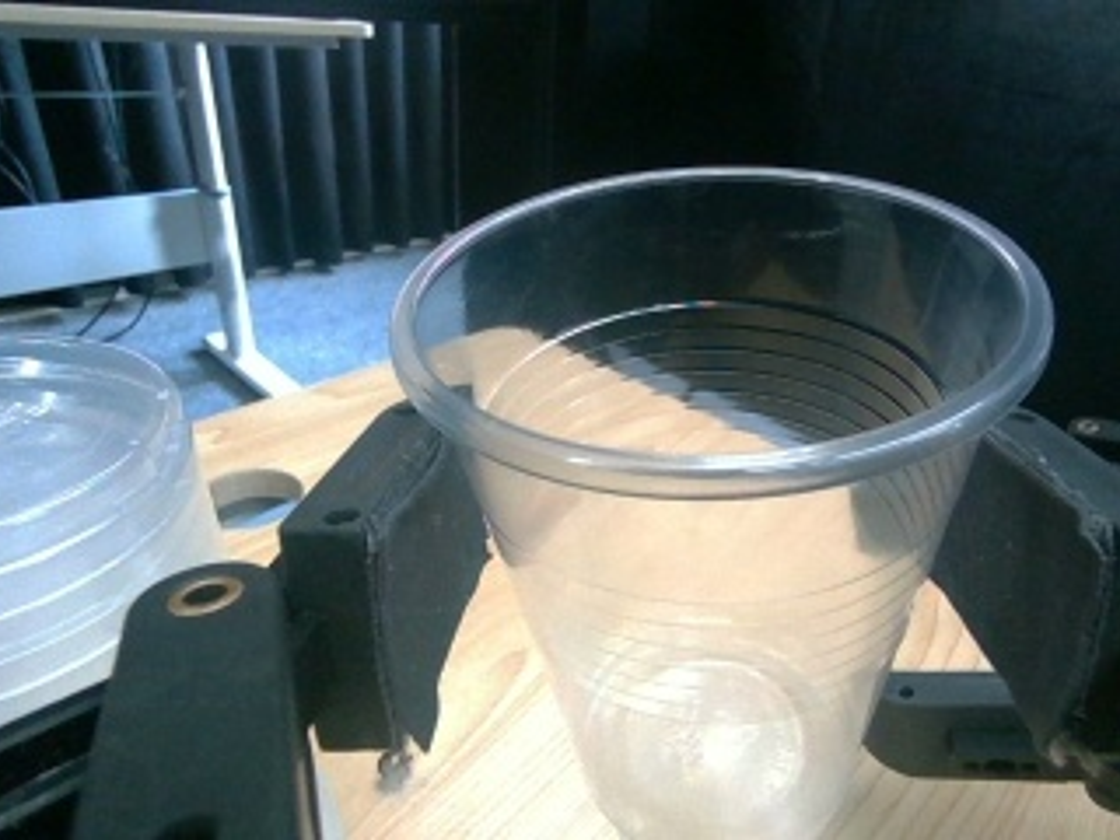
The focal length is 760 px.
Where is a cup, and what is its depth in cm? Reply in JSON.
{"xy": [719, 355], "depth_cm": 14.0}
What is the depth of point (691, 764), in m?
0.093
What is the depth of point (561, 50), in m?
1.407
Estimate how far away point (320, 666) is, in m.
0.073
